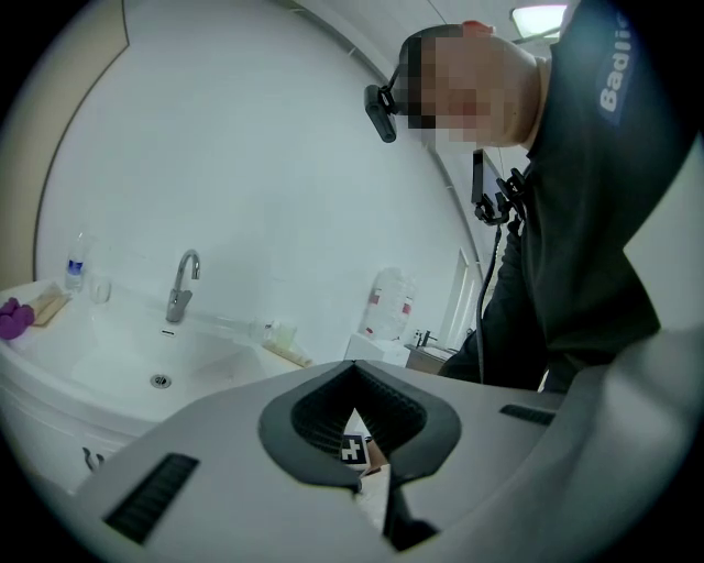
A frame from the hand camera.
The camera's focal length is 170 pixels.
less depth (the spot at pixel (344, 329) vs the spot at pixel (463, 156)):
The spot at pixel (344, 329)
proximity winner the spot at pixel (413, 240) vs the spot at pixel (356, 305):
The spot at pixel (356, 305)
the spot at pixel (398, 207) camera distance:
1.23 m
Euclidean the spot at pixel (463, 156)–the spot at pixel (356, 305):
2.34 m
range the spot at pixel (344, 329) to the spot at pixel (413, 240):
0.98 m
